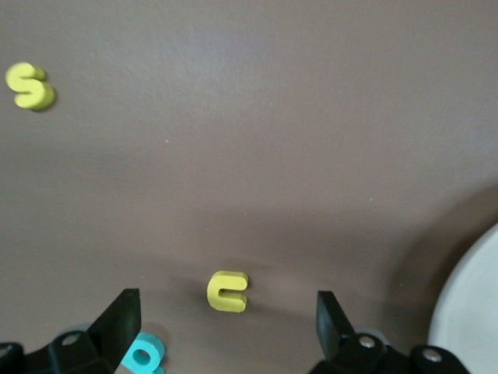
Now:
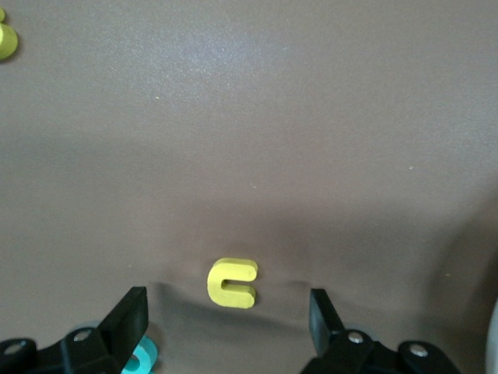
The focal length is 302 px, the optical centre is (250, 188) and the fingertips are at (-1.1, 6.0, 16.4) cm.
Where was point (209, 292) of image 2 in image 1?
[208, 299]
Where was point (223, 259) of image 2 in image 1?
[220, 271]
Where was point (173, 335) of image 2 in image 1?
[178, 334]
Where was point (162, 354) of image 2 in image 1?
[168, 351]
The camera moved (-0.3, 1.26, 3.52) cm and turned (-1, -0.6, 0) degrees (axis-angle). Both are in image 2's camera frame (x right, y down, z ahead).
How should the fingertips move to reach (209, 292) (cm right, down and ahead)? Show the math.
Match in image 1: (208, 299)
Lens distortion: small
With the camera's turn undone = (208, 299) rotated by (1, 0.6, 0) degrees = (211, 293)
Disparity in x = 211 - 209 = 2 px, too small to triangulate
Depth ≈ 15.2 cm
Right of the camera = (x - centre x) × depth / focal length = (209 - 250) × 15.2 / 302 = -2.1 cm
Down from the camera = (y - centre y) × depth / focal length = (292 - 188) × 15.2 / 302 = 5.2 cm
From the fingertips = (right, down, depth) - fingertips = (-2.1, 5.2, 15.2) - (-1.1, 6.0, 16.4) = (-1.0, -0.8, -1.2) cm
Is that point where the fingertips would close? yes
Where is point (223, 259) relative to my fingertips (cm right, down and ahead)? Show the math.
Match in image 1: (220, 271)
Lens distortion: small
With the camera's turn undone = (220, 271) rotated by (1, 0.6, 0) degrees = (223, 265)
Disparity in y = 265 - 259 = 6 px, too small to triangulate
Depth ≈ 15.4 cm
Right of the camera = (x - centre x) × depth / focal length = (223 - 250) × 15.4 / 302 = -1.4 cm
Down from the camera = (y - centre y) × depth / focal length = (259 - 188) × 15.4 / 302 = 3.6 cm
From the fingertips = (right, down, depth) - fingertips = (-1.4, 3.6, 15.4) - (-1.1, 6.0, 16.4) = (-0.3, -2.4, -1.0) cm
Is that point where the fingertips would close? no
